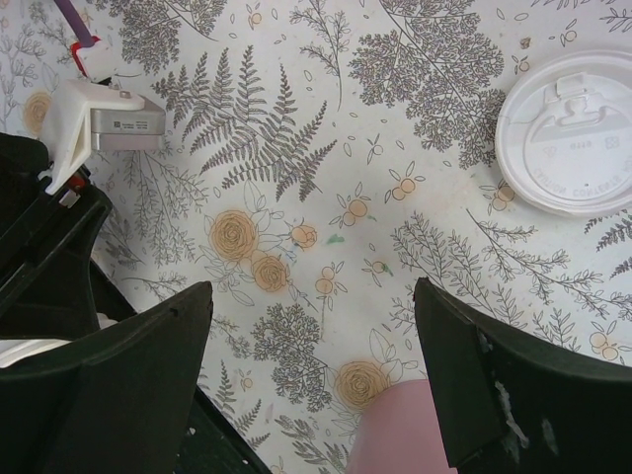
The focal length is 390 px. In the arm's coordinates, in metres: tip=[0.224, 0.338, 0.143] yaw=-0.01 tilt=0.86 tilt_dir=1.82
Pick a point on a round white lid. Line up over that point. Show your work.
Round white lid: at (565, 118)
Going straight down, the gripper lands at: (367, 260)
Gap right in the picture: about 0.116 m
Gap up in the picture: about 0.085 m
Picture right, in the arm's axes = (cos(yaw), sin(yaw)) = (cos(-0.01), sin(-0.01)) = (1.000, -0.010)
Picture up, in the arm's axes = (-sin(yaw), cos(yaw)) = (0.010, 1.000)
Move = gap right * picture right + gap up * picture up = 0.116 * (1.000, -0.010) + 0.085 * (0.010, 1.000) = (0.117, 0.084) m
New position = tip + move = (0.224, 0.338) + (0.117, 0.084) = (0.341, 0.422) m
Distance to move = sqrt(0.117^2 + 0.084^2) = 0.144 m
Lined up before the move (within 0.02 m)? 0.144 >= 0.02, so no
